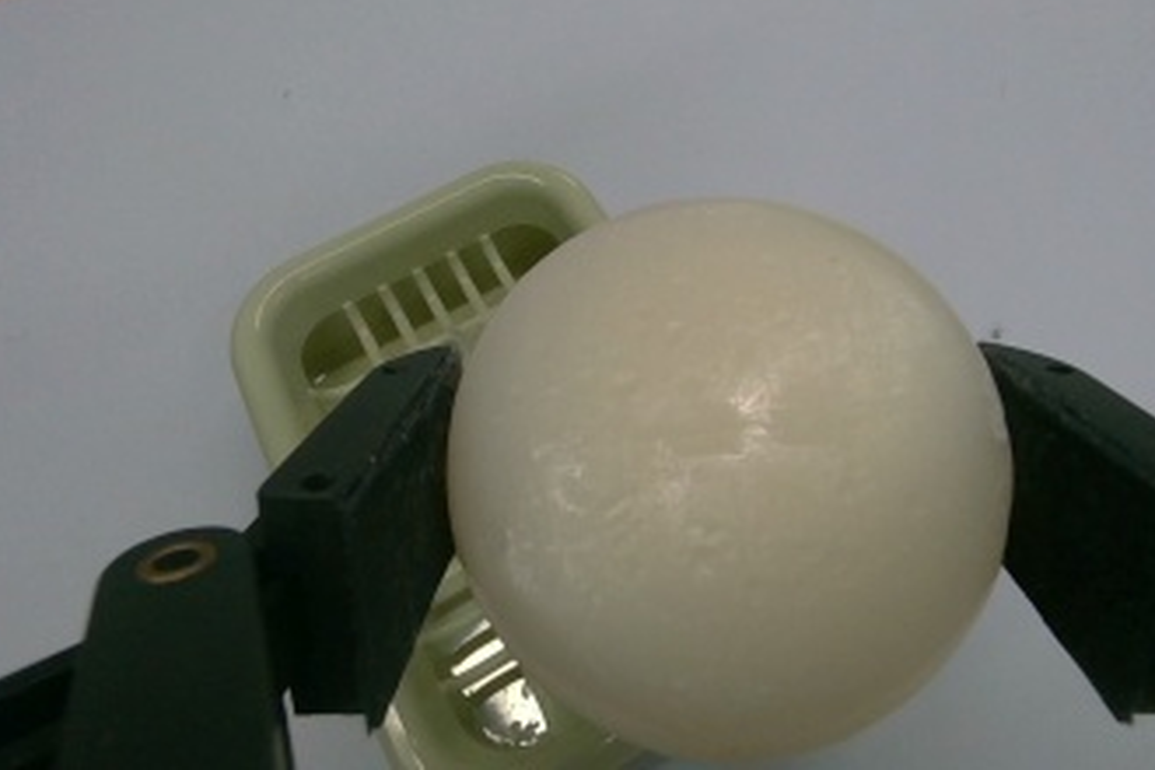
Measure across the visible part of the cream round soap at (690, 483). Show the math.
True size ~ 5.9 cm
Edges: (449, 483), (1009, 483)
Size in the image = 1009 - 449 = 560 px
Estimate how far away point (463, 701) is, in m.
0.139
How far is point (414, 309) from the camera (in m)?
0.180
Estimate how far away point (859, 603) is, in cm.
7.0
